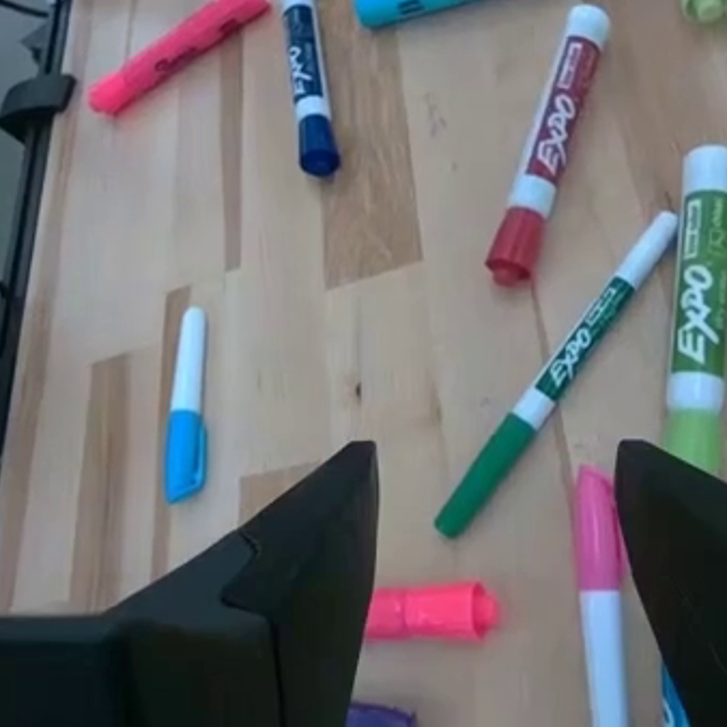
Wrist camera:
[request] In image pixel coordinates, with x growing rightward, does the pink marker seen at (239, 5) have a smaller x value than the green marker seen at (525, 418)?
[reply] yes
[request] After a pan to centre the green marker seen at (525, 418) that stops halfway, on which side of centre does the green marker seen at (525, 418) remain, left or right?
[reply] right
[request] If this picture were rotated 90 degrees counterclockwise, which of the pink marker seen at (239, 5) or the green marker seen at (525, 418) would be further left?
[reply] the pink marker
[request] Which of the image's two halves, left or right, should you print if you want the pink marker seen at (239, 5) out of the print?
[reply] right
